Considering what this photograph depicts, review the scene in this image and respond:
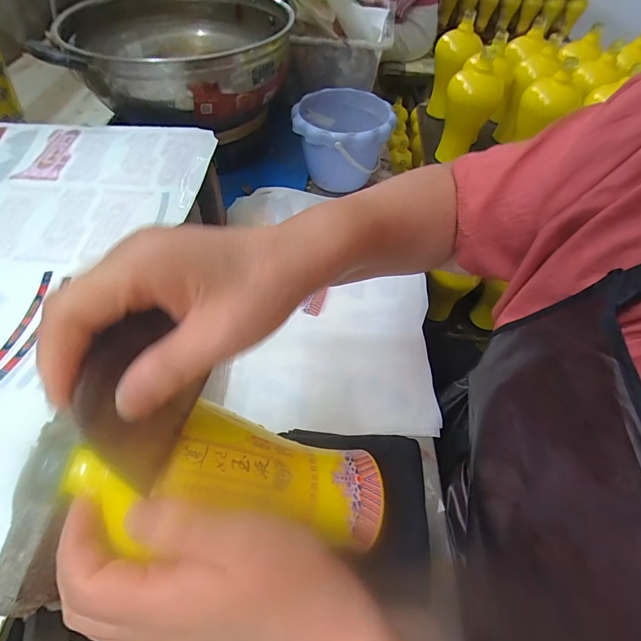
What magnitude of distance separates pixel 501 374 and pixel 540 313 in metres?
0.051

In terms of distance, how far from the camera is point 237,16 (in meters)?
0.627

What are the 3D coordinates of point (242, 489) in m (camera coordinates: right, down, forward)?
(-0.043, 0.094, 0.201)

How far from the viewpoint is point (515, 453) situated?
0.237 metres

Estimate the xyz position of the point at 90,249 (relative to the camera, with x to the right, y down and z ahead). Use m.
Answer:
(-0.222, -0.068, 0.350)

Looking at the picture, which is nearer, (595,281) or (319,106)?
(595,281)

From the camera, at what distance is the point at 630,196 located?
19.6 cm

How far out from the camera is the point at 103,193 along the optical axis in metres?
0.392

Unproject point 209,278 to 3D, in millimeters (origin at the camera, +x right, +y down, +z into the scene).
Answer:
(-49, -19, 159)

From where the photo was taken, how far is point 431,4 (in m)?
2.121

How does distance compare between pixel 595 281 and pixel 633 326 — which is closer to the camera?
pixel 633 326

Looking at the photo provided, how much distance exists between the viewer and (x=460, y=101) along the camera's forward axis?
2.309 ft

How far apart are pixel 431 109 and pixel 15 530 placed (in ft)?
3.813

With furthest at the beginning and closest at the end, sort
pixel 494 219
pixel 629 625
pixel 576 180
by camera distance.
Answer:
pixel 494 219
pixel 576 180
pixel 629 625

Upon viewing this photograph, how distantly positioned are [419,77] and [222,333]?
7.909ft

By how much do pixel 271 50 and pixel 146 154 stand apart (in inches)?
9.65

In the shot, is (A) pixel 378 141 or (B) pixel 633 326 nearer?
(B) pixel 633 326

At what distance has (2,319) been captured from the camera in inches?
11.65

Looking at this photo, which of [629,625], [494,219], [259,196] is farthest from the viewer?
[259,196]

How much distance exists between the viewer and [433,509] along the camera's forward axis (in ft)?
1.119

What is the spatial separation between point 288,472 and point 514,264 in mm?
233

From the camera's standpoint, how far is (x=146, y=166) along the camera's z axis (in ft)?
1.350

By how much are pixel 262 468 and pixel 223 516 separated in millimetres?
39
